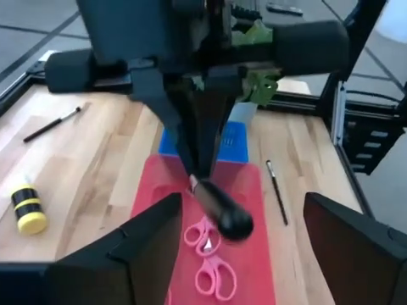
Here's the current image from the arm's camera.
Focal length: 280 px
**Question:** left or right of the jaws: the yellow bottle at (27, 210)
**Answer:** left

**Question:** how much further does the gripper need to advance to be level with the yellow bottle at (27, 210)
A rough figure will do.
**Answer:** 9 inches

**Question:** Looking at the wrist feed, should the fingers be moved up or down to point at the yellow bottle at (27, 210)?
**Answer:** down

